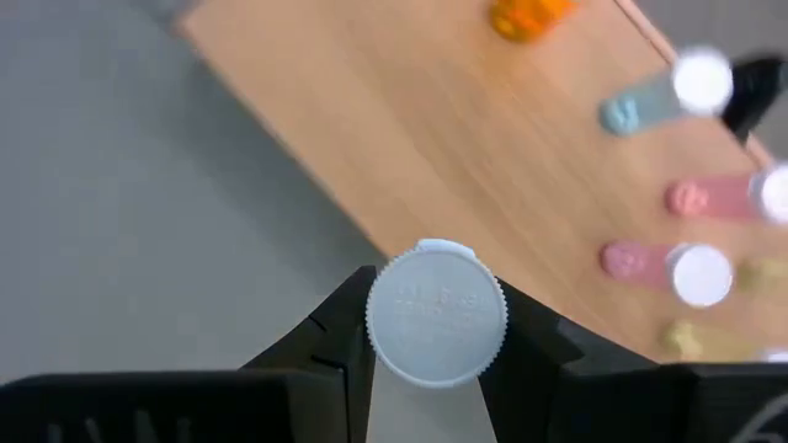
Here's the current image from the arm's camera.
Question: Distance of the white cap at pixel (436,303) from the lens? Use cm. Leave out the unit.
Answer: 7.4

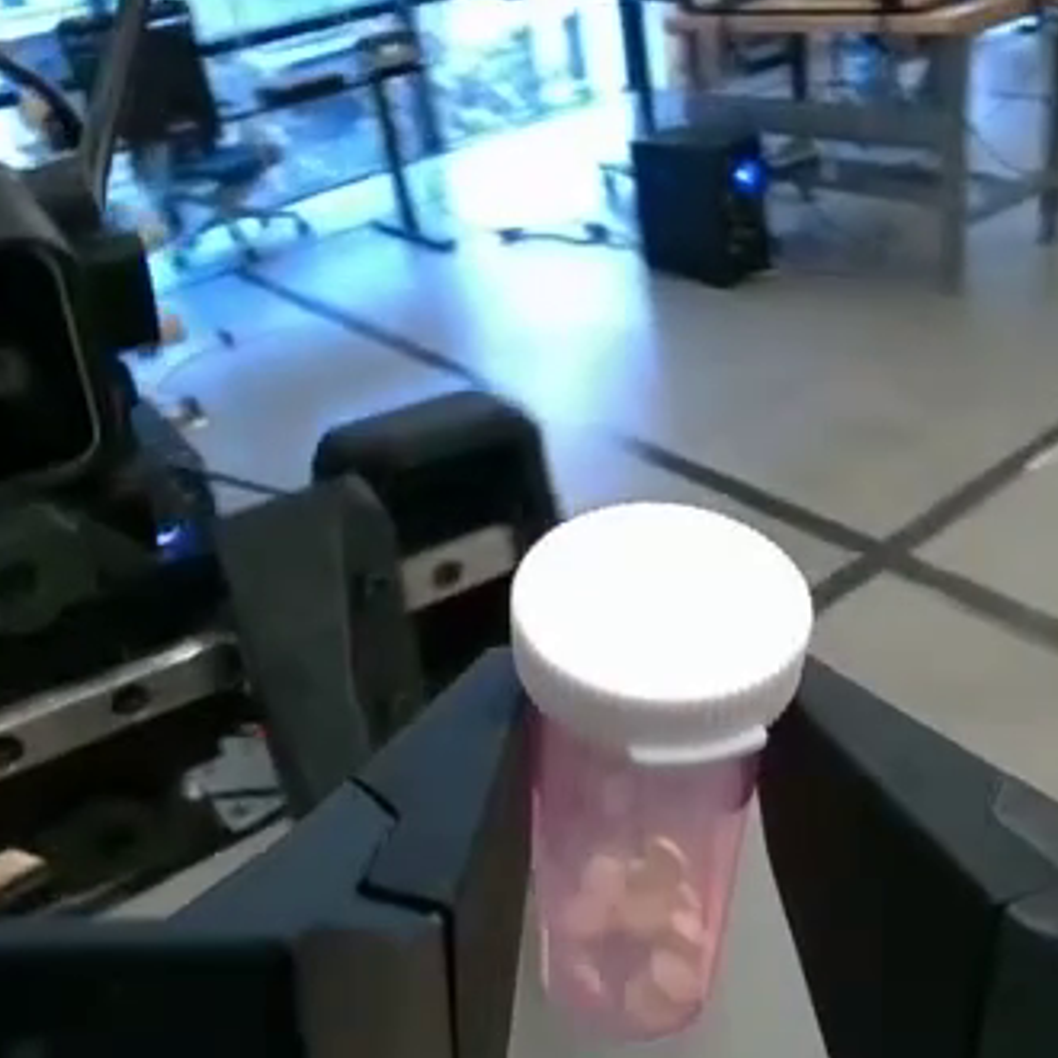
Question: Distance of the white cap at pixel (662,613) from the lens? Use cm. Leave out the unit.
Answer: 9.0

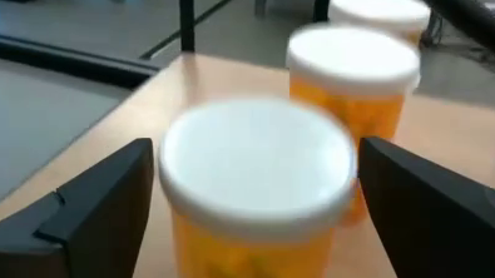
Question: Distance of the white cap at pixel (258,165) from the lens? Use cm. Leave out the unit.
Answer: 8.9

